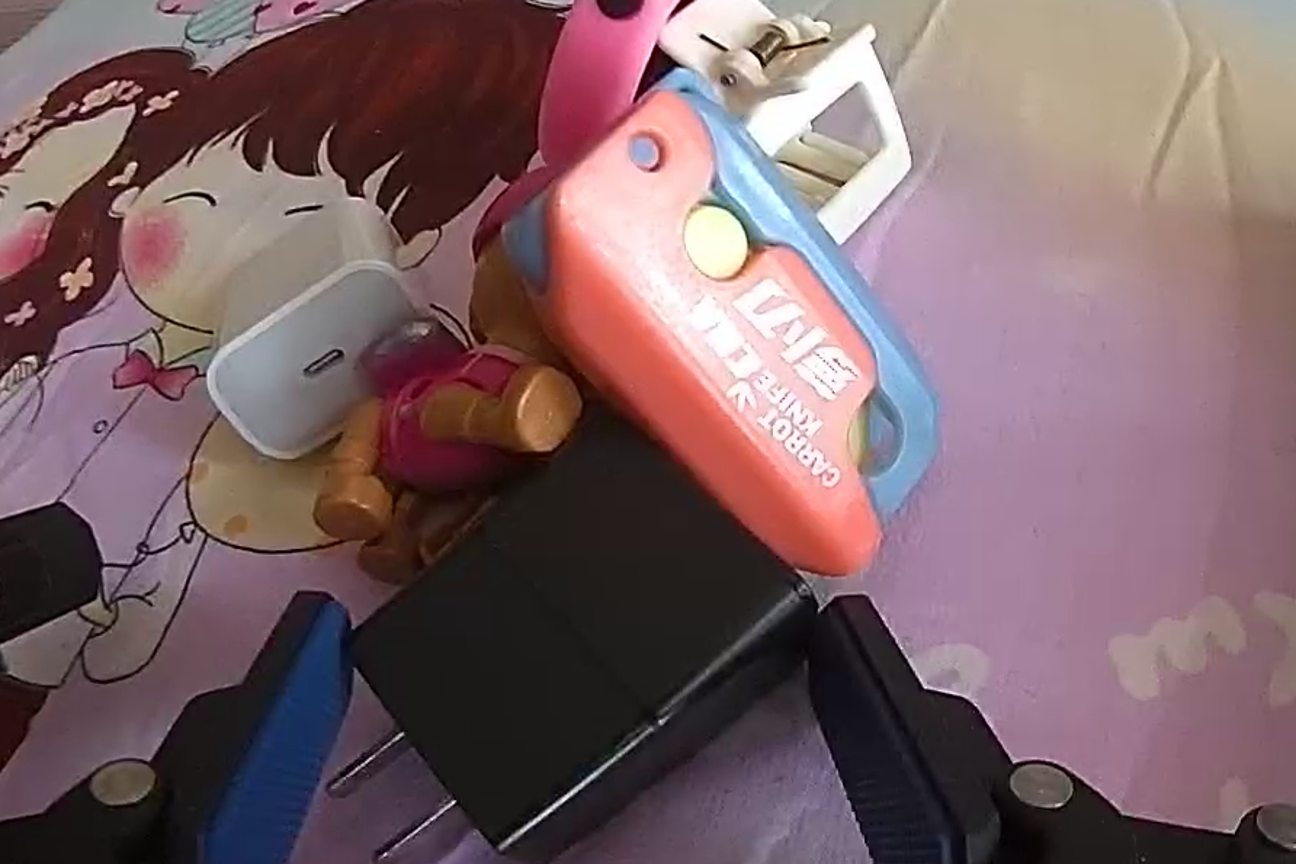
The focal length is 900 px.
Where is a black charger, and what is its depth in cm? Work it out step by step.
Pixel: (608, 616)
Edge pixels: (438, 778), (724, 509)
Apparent size = sqrt((724 - 438)^2 + (778 - 509)^2) = 393 px
Real size: about 4.9 cm
Distance = focal length * real size / apparent size = 900 * 4.9 / 393 = 11.2 cm
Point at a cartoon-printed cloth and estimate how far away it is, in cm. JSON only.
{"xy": [1173, 543], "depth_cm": 11.5}
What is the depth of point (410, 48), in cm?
25.3
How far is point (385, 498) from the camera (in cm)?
14.2
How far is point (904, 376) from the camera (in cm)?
12.4
